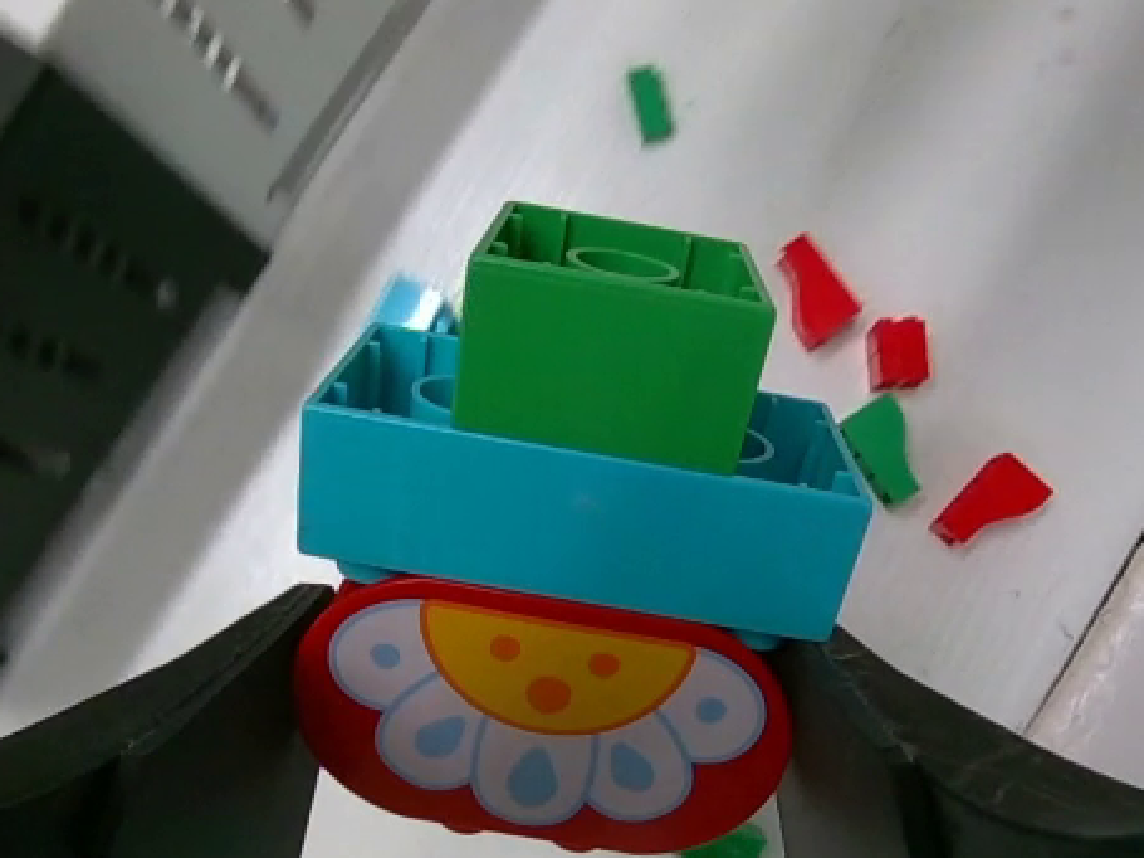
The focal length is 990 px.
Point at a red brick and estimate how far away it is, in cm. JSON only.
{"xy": [539, 708], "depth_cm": 11.7}
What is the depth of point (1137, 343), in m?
0.323
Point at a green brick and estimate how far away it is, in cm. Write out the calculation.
Pixel: (614, 343)
Edge pixels: (461, 310), (763, 365)
Size in the image = √((763 − 461)² + (365 − 310)²) = 307 px
Physical size ≈ 3.1 cm
Depth = focal length × physical size ÷ size in the image = 990 × 3.1 ÷ 307 = 10.0 cm
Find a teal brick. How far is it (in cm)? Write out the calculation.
Pixel: (551, 519)
Edge pixels: (301, 431), (869, 525)
Size in the image = √((869 − 301)² + (525 − 431)²) = 576 px
Physical size ≈ 6.3 cm
Depth = focal length × physical size ÷ size in the image = 990 × 6.3 ÷ 576 = 10.8 cm
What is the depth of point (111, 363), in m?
0.303
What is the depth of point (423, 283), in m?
0.342
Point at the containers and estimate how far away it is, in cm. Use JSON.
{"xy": [23, 393], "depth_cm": 27.5}
